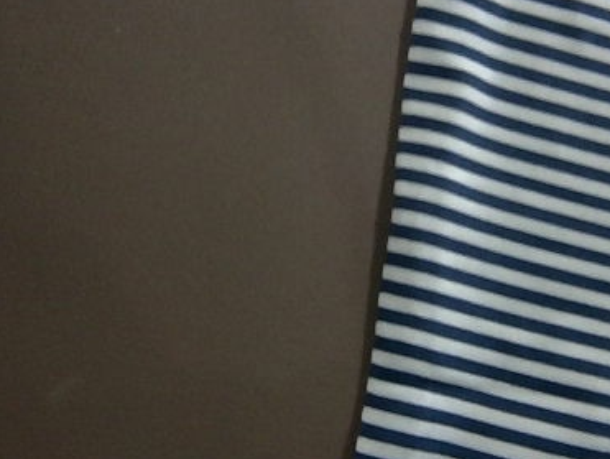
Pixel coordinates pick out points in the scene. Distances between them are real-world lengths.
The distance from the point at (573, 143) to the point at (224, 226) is 8.3 cm.
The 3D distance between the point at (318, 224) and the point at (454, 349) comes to 4.2 cm.
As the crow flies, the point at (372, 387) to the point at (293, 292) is 2.7 cm.
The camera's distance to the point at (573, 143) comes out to 17.4 cm.
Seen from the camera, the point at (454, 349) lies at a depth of 17.1 cm.
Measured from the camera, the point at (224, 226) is 17.3 cm away.
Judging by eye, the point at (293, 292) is 17.3 cm from the camera.
